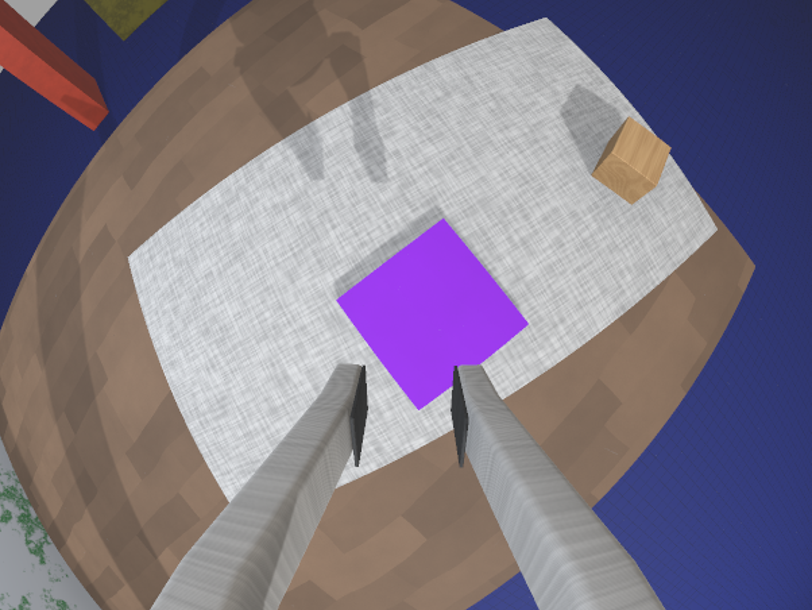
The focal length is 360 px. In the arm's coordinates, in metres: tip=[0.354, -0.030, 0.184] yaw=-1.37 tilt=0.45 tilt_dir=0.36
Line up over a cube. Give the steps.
Cube: pixel (631, 161)
Spot straight below the gripper: (420, 367)
Gap right in the image ≈ 0.131 m
Gap up in the image ≈ 0.119 m
Image right, in the arm's axes = (cos(yaw), sin(yaw)) = (cos(-1.37), sin(-1.37)) = (0.199, -0.980)
Image up, in the arm's axes = (-sin(yaw), cos(yaw)) = (0.980, 0.199)
Move = gap right * image right + gap up * image up = 0.131 * (0.199, -0.980) + 0.119 * (0.980, 0.199) = (0.143, -0.105) m
New position = tip + move = (0.354, -0.030) + (0.143, -0.105) = (0.497, -0.135) m
Distance to move = sqrt(0.143^2 + (-0.105)^2) = 0.177 m
Lined up before moving (within 0.02 m)? 0.177 >= 0.02, so no
